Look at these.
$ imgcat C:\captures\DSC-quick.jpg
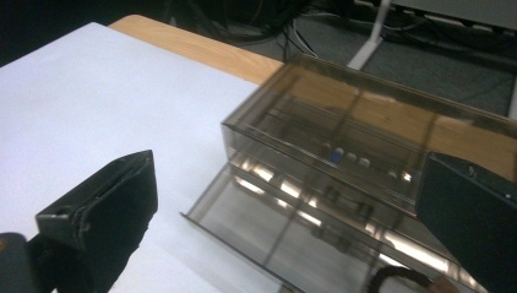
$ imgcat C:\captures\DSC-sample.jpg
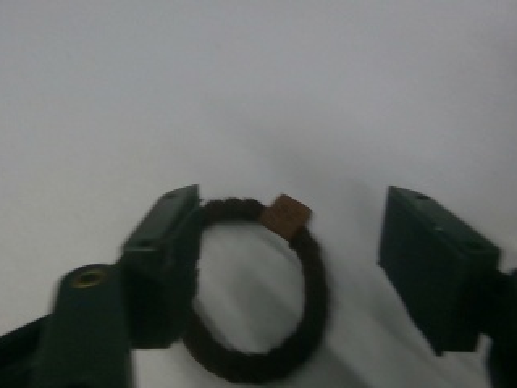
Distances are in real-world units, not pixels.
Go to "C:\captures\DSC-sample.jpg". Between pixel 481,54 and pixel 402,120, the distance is two inches.
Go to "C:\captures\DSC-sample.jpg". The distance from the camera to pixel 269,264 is five inches.
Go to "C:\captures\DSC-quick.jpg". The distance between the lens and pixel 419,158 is nine inches.
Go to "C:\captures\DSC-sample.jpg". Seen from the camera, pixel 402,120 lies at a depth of six inches.
